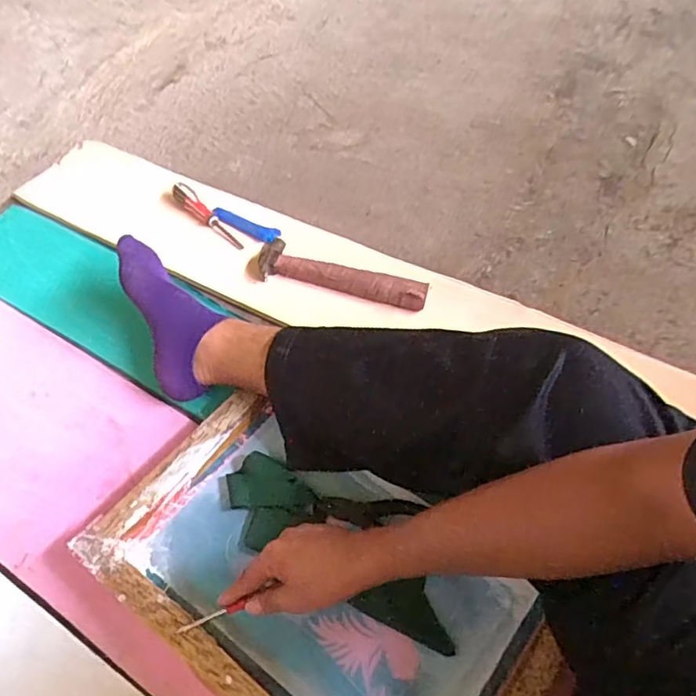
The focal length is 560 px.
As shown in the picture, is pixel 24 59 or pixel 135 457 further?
pixel 24 59

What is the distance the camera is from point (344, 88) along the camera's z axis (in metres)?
1.13

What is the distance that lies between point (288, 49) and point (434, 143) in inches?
15.10

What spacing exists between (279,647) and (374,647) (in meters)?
0.10

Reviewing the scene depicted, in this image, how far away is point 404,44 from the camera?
3.871ft

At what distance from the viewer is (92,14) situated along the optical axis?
124.0 cm

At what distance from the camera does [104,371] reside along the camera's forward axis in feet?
2.47

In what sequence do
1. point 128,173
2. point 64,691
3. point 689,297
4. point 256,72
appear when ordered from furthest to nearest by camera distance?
point 256,72 > point 128,173 > point 689,297 > point 64,691

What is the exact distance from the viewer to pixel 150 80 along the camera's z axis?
1120 millimetres

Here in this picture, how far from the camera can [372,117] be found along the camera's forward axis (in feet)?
3.55

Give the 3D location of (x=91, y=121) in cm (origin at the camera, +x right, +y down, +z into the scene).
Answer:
(-47.7, -41.7, 104.7)

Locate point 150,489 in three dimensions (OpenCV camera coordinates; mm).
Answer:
(-228, 164, 624)

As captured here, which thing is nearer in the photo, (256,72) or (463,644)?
(463,644)

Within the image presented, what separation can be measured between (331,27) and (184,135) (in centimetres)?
40.0

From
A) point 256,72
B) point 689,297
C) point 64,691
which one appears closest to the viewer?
point 64,691

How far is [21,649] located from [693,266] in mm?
1000

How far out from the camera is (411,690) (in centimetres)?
55.5

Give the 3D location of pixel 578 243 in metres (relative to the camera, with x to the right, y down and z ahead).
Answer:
(0.351, -0.157, 0.911)

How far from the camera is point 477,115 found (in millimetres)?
1070

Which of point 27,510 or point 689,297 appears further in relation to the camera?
point 689,297

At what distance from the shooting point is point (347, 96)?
43.89 inches

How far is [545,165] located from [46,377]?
2.736 ft

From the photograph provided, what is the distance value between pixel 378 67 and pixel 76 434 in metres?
0.89
